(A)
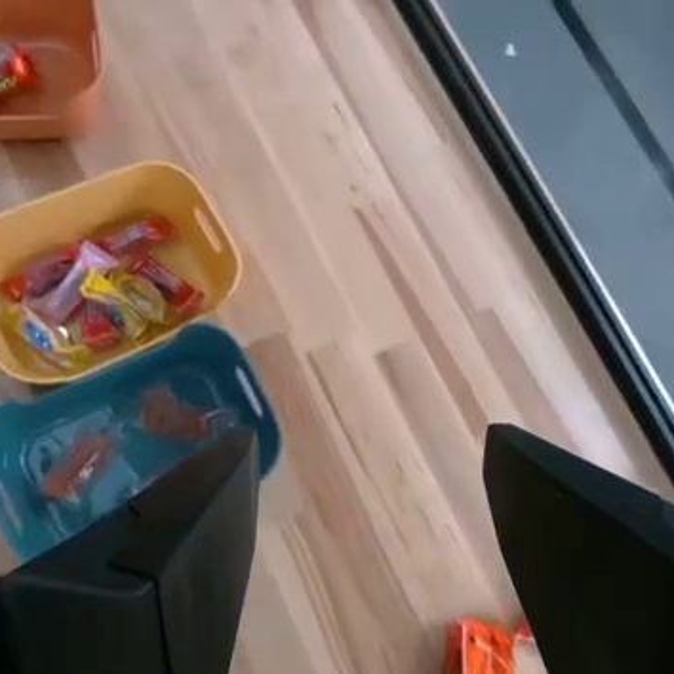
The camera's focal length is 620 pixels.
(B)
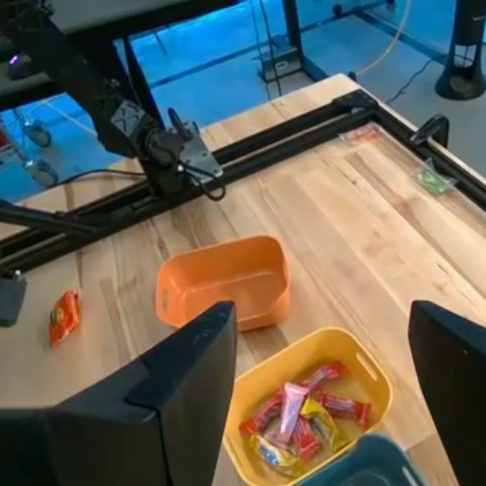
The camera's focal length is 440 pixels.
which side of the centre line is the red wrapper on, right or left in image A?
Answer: left
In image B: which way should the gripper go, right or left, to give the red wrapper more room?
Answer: left
